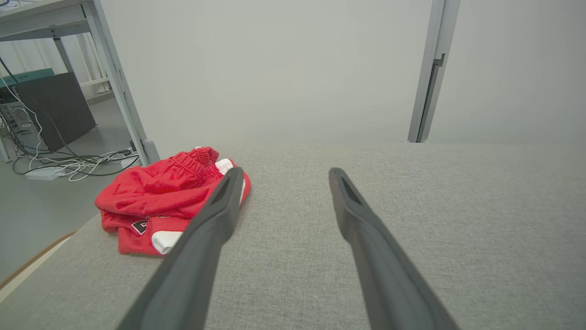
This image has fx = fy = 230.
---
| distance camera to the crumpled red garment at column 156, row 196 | 266mm |
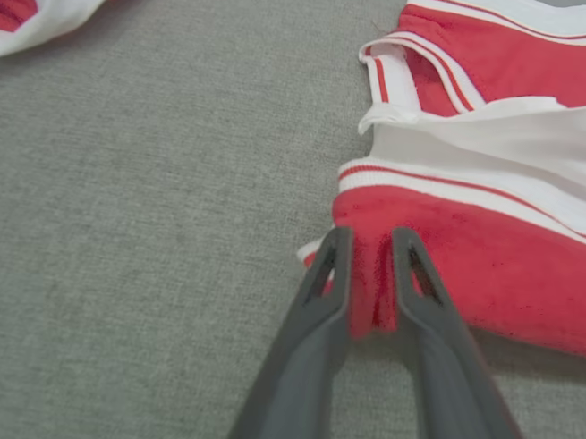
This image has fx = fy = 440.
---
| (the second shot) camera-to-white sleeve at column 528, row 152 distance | 159mm |
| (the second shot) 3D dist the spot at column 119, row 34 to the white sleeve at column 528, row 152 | 205mm |
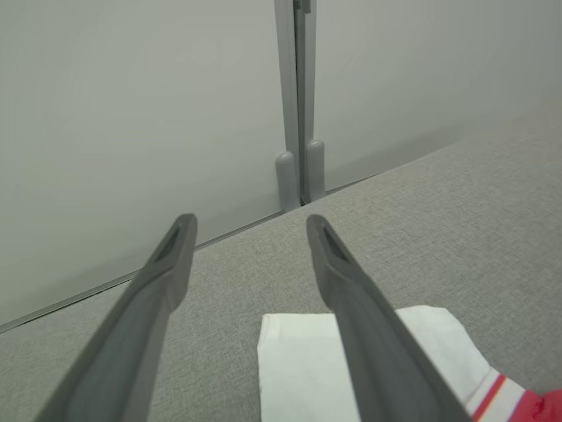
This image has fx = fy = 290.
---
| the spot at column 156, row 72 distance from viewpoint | 358mm |
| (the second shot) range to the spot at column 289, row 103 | 206mm |
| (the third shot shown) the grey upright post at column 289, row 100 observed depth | 466mm |
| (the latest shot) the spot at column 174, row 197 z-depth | 504mm |
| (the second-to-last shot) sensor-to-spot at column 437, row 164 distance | 166mm |
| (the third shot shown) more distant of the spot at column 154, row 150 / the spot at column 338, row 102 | The spot at column 338, row 102 |
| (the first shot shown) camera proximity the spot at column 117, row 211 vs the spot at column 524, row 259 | The spot at column 524, row 259 |
